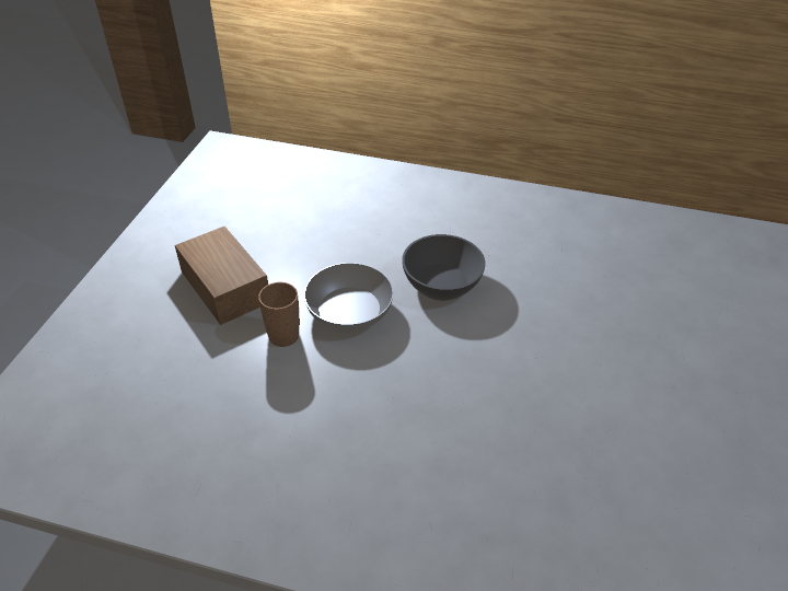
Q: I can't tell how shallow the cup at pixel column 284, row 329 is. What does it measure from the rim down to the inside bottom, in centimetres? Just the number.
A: 7.7
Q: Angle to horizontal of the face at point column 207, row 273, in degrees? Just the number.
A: 0
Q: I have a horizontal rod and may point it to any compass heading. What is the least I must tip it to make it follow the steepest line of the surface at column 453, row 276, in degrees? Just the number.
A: 0
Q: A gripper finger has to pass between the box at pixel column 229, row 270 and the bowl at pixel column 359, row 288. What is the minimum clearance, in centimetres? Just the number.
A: 5.5
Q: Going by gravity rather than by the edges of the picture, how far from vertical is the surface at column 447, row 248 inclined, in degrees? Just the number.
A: 26
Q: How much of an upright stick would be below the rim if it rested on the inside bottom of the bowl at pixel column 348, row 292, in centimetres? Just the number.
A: 3.3
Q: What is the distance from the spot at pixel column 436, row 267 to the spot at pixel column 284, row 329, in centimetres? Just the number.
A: 27.4
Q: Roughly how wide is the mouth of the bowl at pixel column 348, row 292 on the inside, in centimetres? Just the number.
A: 12.5
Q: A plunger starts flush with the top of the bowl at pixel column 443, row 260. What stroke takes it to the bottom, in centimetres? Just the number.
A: 4.2
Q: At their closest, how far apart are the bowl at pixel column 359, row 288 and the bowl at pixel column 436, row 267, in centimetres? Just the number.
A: 2.6
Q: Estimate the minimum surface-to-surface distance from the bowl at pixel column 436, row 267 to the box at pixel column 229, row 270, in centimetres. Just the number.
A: 19.9
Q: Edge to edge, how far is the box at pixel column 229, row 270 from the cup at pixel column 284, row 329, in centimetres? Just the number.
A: 4.3
